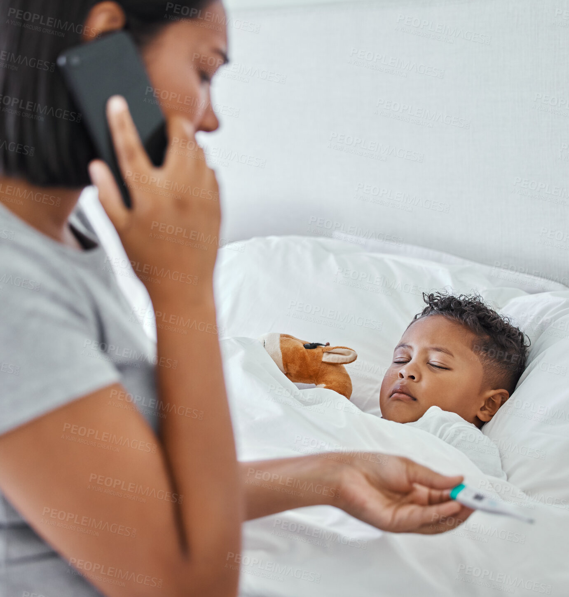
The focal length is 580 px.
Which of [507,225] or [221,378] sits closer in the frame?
[221,378]

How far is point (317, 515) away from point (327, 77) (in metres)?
1.29

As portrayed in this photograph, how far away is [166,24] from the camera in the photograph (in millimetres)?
355

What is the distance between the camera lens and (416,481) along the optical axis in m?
0.47

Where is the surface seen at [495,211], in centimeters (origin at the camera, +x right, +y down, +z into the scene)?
(52, -22, 143)

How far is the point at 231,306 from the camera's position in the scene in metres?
1.26

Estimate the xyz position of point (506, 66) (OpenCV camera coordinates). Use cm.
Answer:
(54, -56, 140)

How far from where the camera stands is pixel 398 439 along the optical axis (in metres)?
0.72

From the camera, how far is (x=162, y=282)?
0.34 meters

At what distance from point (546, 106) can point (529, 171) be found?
15cm

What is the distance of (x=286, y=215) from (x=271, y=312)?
505mm

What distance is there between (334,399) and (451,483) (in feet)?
1.40

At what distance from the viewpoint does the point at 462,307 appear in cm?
113

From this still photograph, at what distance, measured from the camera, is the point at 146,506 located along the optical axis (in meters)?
0.32

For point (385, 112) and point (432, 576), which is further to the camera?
point (385, 112)

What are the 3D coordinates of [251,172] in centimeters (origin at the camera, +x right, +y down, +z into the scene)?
(-10, -37, 167)

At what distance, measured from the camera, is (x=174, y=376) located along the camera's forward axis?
1.13 ft

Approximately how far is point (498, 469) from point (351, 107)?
3.56 ft

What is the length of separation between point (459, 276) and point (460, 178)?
0.31m

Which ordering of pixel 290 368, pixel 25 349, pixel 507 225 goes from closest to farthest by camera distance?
pixel 25 349 → pixel 290 368 → pixel 507 225

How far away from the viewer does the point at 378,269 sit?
4.30 ft

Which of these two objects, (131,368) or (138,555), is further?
(131,368)

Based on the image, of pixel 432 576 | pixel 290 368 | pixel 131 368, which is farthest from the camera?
pixel 290 368
